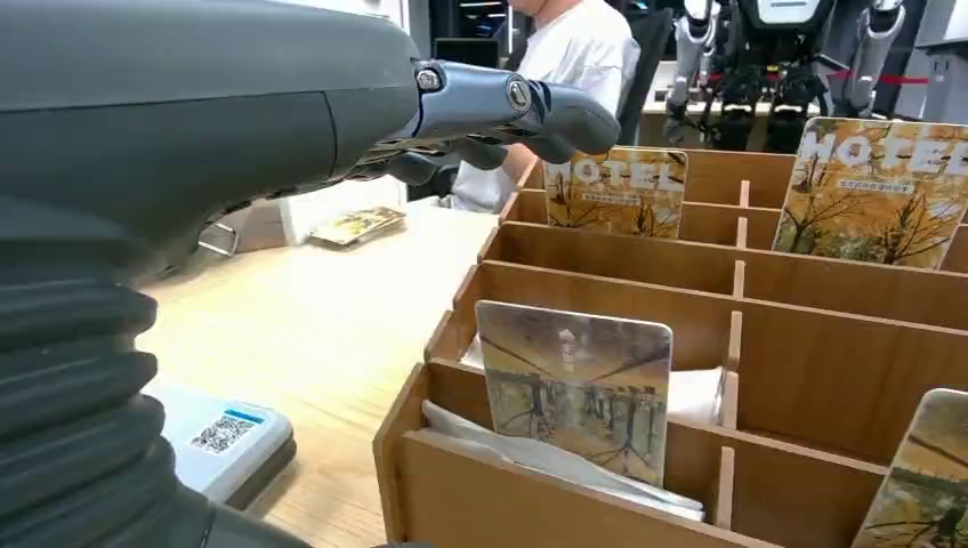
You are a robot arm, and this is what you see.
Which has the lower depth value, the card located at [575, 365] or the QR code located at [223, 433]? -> Of the card located at [575, 365] and the QR code located at [223, 433], the shallower in depth is the card.
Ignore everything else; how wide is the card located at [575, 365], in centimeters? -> The breadth of the card located at [575, 365] is about 5cm.
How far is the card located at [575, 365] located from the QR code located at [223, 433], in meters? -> The segment joining the card located at [575, 365] and the QR code located at [223, 433] has a length of 0.17m.
